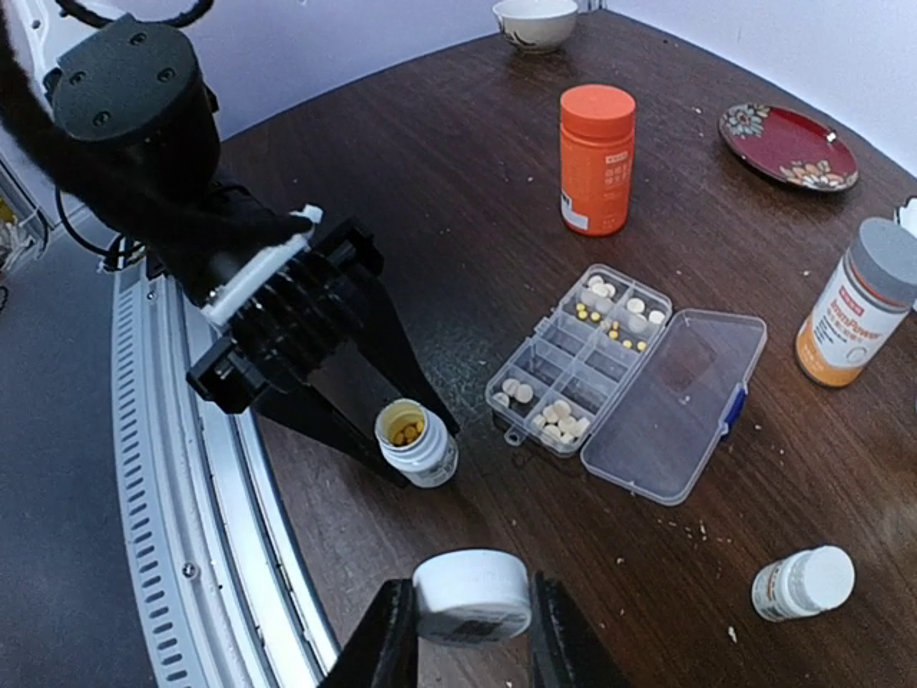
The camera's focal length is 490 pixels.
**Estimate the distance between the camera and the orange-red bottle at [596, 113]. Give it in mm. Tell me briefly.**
It's about 284 mm away.

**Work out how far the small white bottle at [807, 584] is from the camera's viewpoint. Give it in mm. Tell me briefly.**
It's roughly 156 mm from the lens.

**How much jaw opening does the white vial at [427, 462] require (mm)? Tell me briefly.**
My estimate is 29 mm.

